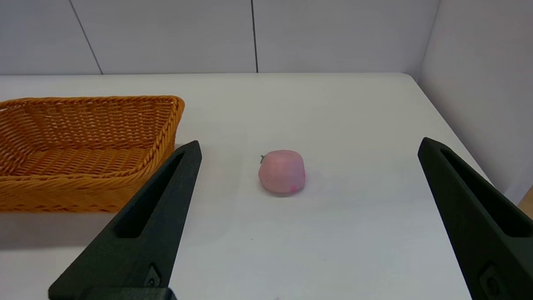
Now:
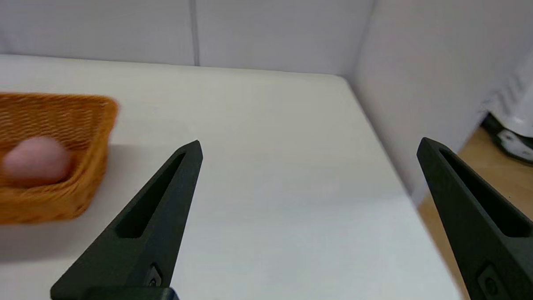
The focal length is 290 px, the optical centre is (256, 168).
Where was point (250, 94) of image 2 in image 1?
[312, 96]
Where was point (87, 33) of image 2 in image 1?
[158, 49]
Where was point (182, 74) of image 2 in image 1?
[244, 81]
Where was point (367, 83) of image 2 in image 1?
[438, 76]
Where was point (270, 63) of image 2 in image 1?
[331, 64]
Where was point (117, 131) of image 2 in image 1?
[183, 132]
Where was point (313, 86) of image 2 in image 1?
[378, 85]
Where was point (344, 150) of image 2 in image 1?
hidden
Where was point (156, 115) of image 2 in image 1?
[220, 117]
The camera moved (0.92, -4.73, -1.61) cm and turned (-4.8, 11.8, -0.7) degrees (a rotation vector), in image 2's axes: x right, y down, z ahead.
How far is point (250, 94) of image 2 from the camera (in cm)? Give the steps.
In image 1: (312, 96)
Lens distortion: small
Corrected for the turn = (312, 96) rotated by (4.8, -11.8, 0.7) degrees = (253, 71)
Disparity in y = 71 - 94 = -23 px
Pixels from centre = 71 - 168 = -97 px
Depth = (focal length · move down - pixels from centre · move ahead) / disparity = (290 · (-4.73) - (-97) · (-1.61)) / (-23) = (-1371.7 - 156.17) / (-23) = -1527.87 / (-23) = 66.4 cm
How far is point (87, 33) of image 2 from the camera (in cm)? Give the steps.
In image 1: (158, 49)
Lens distortion: too large to triangulate
Estimated depth ≈ 60.4 cm
